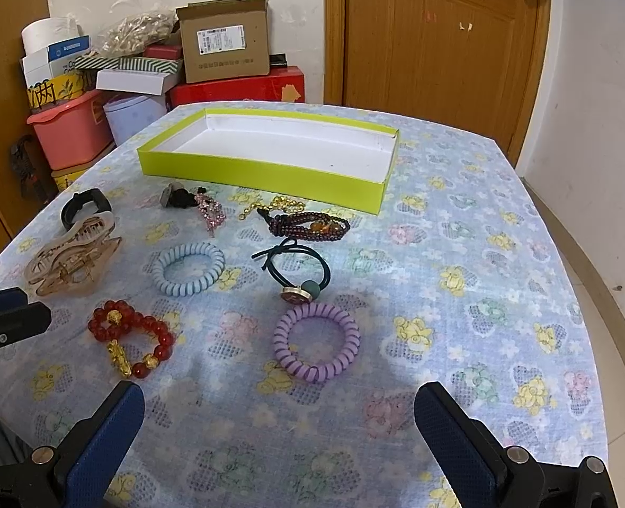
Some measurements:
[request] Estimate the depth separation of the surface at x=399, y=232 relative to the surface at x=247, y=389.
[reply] about 107 mm
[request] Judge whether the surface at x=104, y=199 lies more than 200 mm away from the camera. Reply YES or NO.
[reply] YES
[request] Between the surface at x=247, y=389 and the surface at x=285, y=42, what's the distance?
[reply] about 1087 mm
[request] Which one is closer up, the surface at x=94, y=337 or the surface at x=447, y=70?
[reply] the surface at x=94, y=337
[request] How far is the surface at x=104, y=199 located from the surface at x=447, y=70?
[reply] about 1180 mm
